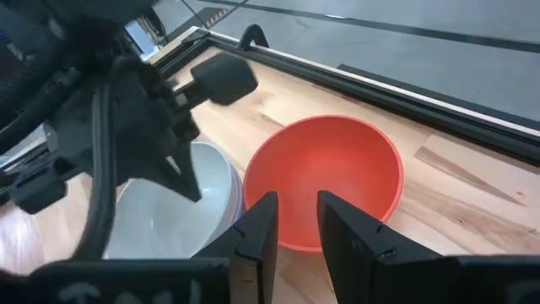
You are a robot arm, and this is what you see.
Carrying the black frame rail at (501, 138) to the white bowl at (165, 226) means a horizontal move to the left in the frame.
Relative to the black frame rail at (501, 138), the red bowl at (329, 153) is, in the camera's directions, 0.17 m left, 0.01 m down and 0.04 m forward.
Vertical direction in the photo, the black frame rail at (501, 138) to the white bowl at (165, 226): down.
